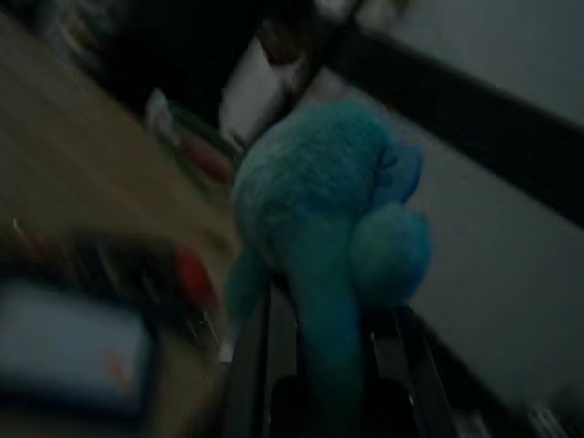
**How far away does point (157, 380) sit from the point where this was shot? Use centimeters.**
Around 21.1 cm.

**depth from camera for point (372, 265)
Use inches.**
That's 2.9 in.

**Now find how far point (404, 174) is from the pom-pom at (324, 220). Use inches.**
It's about 1.1 in.

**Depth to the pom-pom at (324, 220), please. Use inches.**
Depth: 3.3 in.

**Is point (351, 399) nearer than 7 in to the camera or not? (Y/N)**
Y

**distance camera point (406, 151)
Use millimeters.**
100 mm, roughly.

